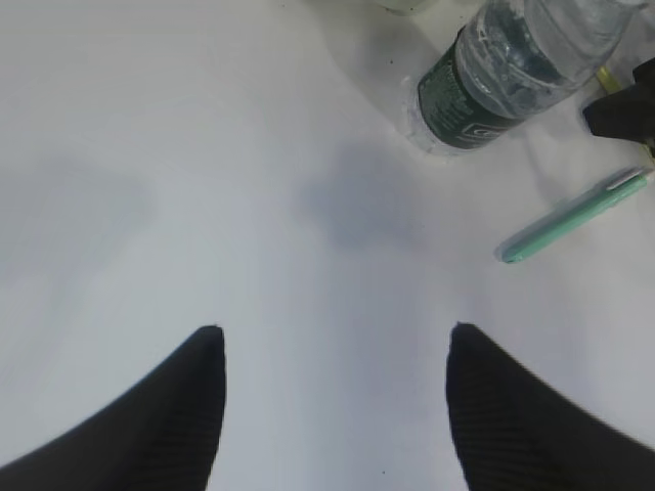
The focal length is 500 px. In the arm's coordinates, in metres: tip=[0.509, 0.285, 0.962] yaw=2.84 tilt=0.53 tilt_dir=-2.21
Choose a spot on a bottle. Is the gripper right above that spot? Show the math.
Bottle: pixel (524, 53)
Going straight down, the gripper lands at: (272, 320)
Error right in the image ~ 0.097 m
Error up in the image ~ 0.122 m
Image right, in the arm's axes = (cos(yaw), sin(yaw)) = (cos(2.84), sin(2.84)) = (-0.955, 0.297)
Image up, in the arm's axes = (-sin(yaw), cos(yaw)) = (-0.297, -0.955)
Move = error right * image right + error up * image up = 0.097 * (-0.955, 0.297) + 0.122 * (-0.297, -0.955) = (-0.129, -0.088) m
New position = tip + move = (0.509, 0.285) + (-0.129, -0.088) = (0.380, 0.197) m
Distance to move = sqrt((-0.129)**2 + (-0.088)**2) = 0.156 m
Lined up (within 0.02 m)? 0.156 >= 0.02, so no
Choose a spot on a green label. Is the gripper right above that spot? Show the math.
Green label: pixel (453, 115)
Going straight down, the gripper lands at: (272, 320)
Error right in the image ~ 0.091 m
Error up in the image ~ 0.114 m
Image right, in the arm's axes = (cos(yaw), sin(yaw)) = (cos(2.84), sin(2.84)) = (-0.955, 0.297)
Image up, in the arm's axes = (-sin(yaw), cos(yaw)) = (-0.297, -0.955)
Move = error right * image right + error up * image up = 0.091 * (-0.955, 0.297) + 0.114 * (-0.297, -0.955) = (-0.121, -0.082) m
New position = tip + move = (0.509, 0.285) + (-0.121, -0.082) = (0.388, 0.203) m
Distance to move = sqrt((-0.121)**2 + (-0.082)**2) = 0.146 m
Lined up (within 0.02 m)? 0.146 >= 0.02, so no
